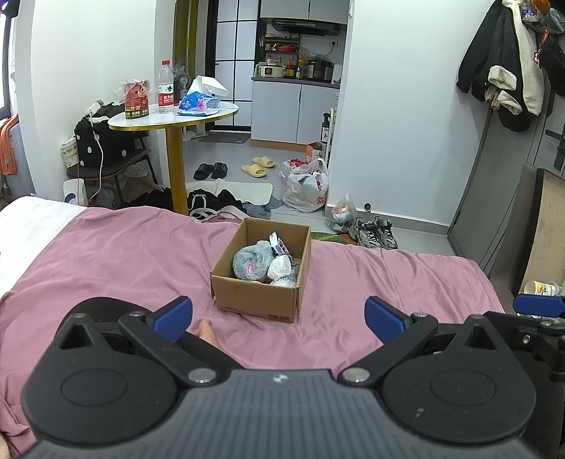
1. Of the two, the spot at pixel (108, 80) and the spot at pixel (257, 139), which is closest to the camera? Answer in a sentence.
I'd say the spot at pixel (108, 80).
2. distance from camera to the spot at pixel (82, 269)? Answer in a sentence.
It's 51.6cm away.
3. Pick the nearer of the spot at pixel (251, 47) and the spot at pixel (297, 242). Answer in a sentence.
The closer one is the spot at pixel (297, 242).
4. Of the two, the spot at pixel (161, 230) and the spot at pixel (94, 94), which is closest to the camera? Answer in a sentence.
That would be the spot at pixel (161, 230).
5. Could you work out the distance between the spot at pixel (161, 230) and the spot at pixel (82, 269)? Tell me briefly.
About 24.3cm.
